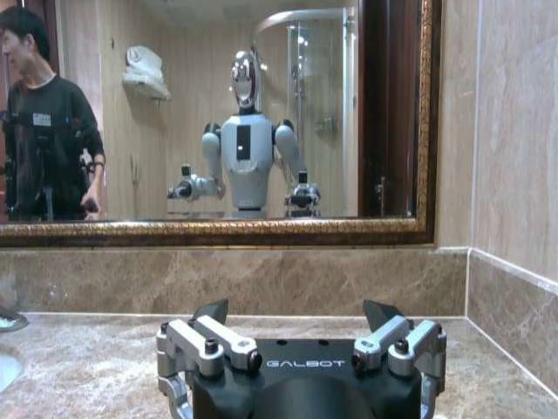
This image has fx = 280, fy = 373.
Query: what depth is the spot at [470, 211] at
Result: About 0.6 m
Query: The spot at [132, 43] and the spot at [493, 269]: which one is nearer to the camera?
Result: The spot at [493, 269]
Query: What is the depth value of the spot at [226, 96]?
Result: About 2.8 m
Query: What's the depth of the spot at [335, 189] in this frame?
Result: About 3.0 m
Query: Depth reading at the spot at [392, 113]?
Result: About 1.5 m
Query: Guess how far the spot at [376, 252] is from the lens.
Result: About 0.7 m
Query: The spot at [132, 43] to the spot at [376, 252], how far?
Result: About 2.8 m
